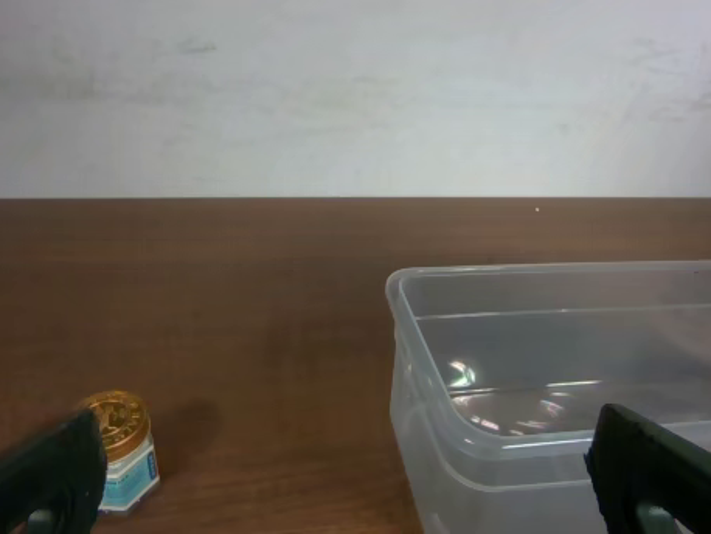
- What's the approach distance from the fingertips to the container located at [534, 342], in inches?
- 8.0 inches
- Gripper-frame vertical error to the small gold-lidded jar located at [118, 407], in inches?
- down: 4.1 inches
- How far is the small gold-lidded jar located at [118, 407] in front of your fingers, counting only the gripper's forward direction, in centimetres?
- 11.9 centimetres
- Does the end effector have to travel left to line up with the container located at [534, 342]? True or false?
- false
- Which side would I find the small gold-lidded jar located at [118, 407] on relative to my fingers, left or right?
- left
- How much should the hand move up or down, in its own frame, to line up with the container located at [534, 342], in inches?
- down: 4.9 inches
